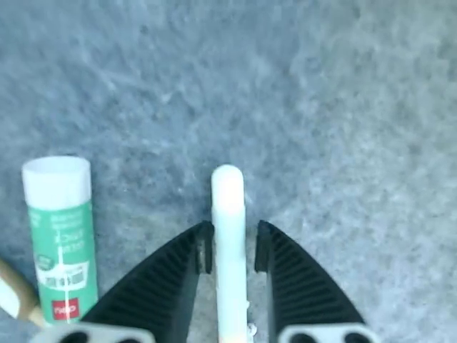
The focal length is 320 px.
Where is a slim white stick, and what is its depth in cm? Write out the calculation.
Location: (229, 197)
Endpoints: (214, 254), (245, 253)
Apparent span = √((245 - 214)² + (254 - 253)²) = 31 px
True span ≈ 1.1 cm
Distance = focal length · true span / apparent span = 320 · 1.1 / 31 = 11.4 cm
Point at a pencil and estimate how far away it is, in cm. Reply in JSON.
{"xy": [15, 297], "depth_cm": 12.6}
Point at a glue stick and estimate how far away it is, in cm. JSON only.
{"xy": [61, 229], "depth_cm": 10.7}
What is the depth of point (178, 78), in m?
0.108
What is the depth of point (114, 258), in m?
0.130
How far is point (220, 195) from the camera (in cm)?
11.3
